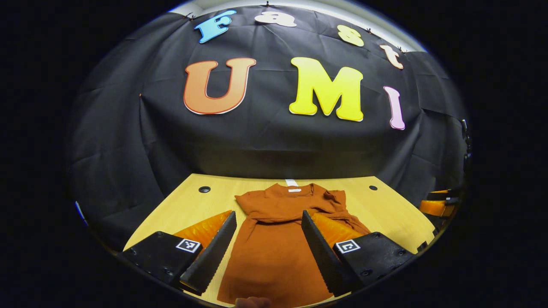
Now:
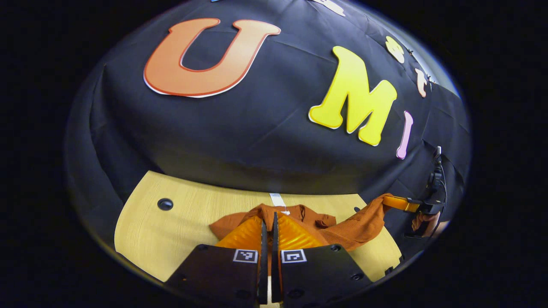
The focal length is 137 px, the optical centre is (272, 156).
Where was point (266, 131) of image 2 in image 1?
[266, 126]
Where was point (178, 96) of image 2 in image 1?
[210, 114]
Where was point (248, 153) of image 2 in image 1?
[258, 143]
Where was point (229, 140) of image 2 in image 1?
[244, 136]
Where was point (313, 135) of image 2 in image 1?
[298, 122]
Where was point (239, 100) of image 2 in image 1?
[244, 111]
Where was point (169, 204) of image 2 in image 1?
[206, 190]
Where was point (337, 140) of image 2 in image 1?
[319, 123]
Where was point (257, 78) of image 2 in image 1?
[250, 96]
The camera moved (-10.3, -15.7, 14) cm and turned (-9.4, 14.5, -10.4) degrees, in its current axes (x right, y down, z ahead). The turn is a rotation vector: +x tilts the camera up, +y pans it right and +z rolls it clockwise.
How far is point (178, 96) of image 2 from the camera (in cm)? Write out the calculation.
Same point in image 1: (210, 114)
Lens distortion: too large to triangulate
Depth by eye ≈ 22.6 cm
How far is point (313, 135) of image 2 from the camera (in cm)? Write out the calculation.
Same point in image 1: (298, 122)
Lens distortion: too large to triangulate
Depth by eye ≈ 35.3 cm
